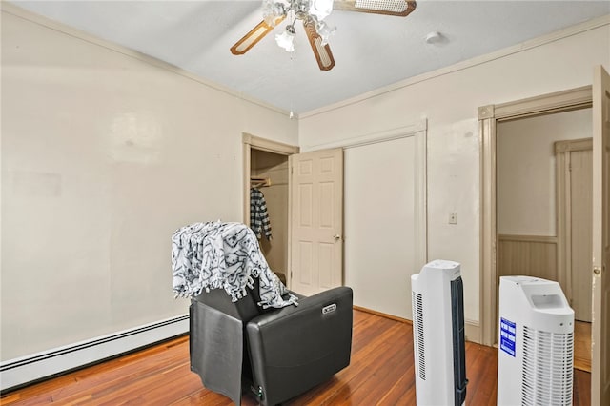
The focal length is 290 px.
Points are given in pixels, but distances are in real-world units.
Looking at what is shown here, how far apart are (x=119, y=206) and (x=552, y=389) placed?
2.92m

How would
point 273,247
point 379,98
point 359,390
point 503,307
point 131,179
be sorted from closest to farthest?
point 503,307
point 359,390
point 131,179
point 379,98
point 273,247

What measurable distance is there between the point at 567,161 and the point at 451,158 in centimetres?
144

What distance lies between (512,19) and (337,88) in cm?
160

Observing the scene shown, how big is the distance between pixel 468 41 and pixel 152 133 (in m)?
2.78

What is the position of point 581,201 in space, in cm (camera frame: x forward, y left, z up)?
(303, -287, 1)

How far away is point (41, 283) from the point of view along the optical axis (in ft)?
6.72

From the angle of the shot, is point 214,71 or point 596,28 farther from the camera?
point 214,71

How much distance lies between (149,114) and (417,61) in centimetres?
247

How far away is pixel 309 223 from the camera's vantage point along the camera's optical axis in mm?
3832

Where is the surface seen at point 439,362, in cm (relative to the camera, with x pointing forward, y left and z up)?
(146, -67, -79)

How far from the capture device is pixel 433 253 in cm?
286

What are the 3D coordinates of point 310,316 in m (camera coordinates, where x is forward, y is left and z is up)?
(1.75, -0.03, -0.68)

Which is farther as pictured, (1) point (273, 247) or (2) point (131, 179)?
(1) point (273, 247)

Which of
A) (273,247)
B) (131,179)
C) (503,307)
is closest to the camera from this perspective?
(503,307)

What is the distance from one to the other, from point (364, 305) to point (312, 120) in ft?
8.04

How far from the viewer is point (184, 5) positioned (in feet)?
6.40

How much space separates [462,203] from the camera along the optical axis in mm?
2682

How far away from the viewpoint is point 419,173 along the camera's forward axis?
294 cm

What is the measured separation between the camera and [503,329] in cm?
138

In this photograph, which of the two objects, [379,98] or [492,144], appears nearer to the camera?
[492,144]

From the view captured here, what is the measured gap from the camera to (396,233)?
3162 mm

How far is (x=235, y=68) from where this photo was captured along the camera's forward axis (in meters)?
2.80
